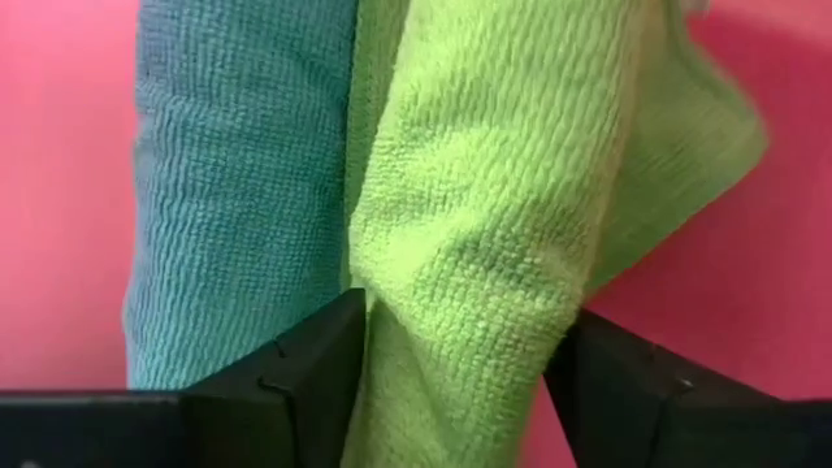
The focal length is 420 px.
Question: Where's the green towel at (553, 131) relative to you, gripper frame, all three ways in meters?
Answer: Right by 0.014 m / up by 0.047 m / back by 0.018 m

